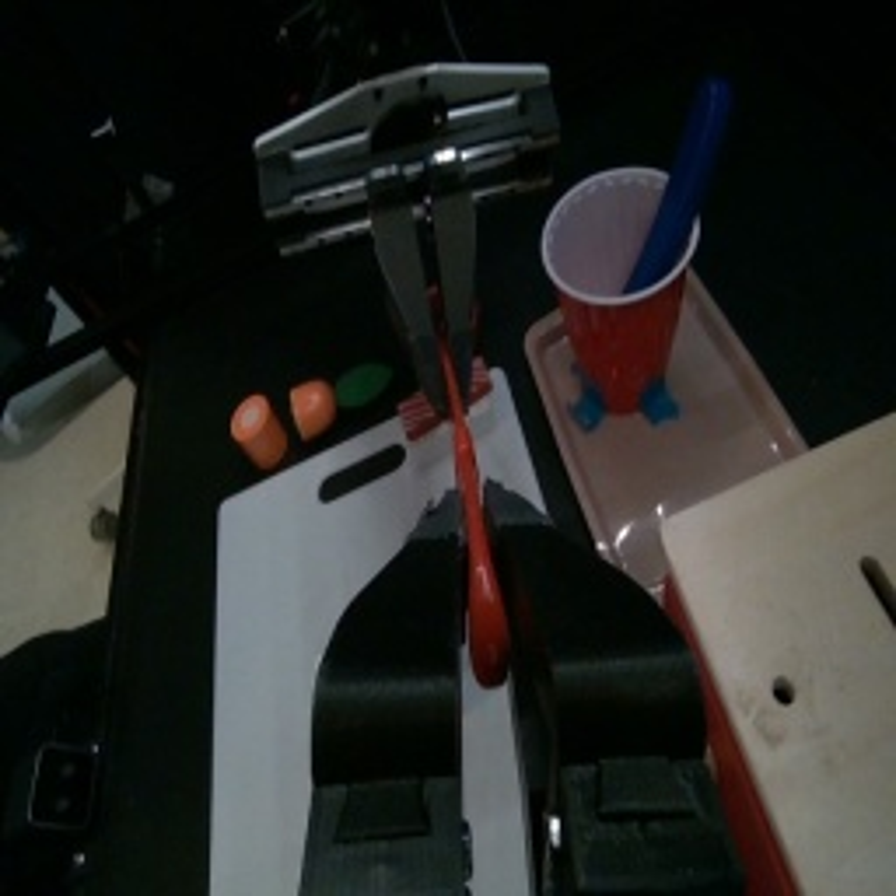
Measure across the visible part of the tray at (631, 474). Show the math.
Physical span ~ 15.4 cm
Opposite edges: (572, 476), (752, 361)
Apparent span = sqrt((752 - 572)**2 + (476 - 361)**2) = 214 px
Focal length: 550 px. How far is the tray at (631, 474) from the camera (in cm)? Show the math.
Distance = focal length * physical span / apparent span = 550 * 15.4 / 214 = 39.6 cm
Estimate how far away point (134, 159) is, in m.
0.732
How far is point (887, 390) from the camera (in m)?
0.387
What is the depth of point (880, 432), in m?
0.264
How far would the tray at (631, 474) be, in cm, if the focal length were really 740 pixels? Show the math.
Distance = focal length * physical span / apparent span = 740 * 15.4 / 214 = 53.3 cm
